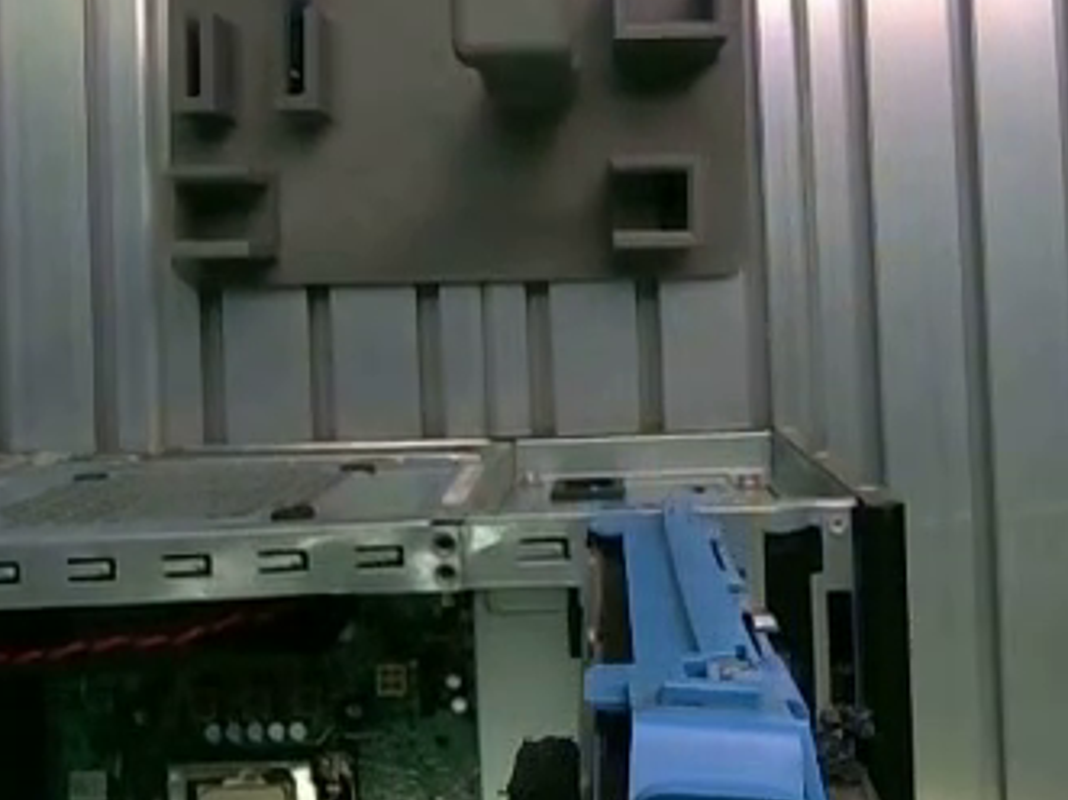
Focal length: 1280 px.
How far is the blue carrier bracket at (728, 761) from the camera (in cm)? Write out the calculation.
Real span ≈ 1.9 cm
Edge pixels: (626, 773), (815, 752)
Span in pixels = √((815 - 626)² + (773 - 752)²) = 190 px
Distance from the camera = focal length × real span / span in pixels = 1280 × 1.9 / 190 = 12.8 cm
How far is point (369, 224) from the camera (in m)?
0.46
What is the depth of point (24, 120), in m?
0.46
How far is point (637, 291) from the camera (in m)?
0.47
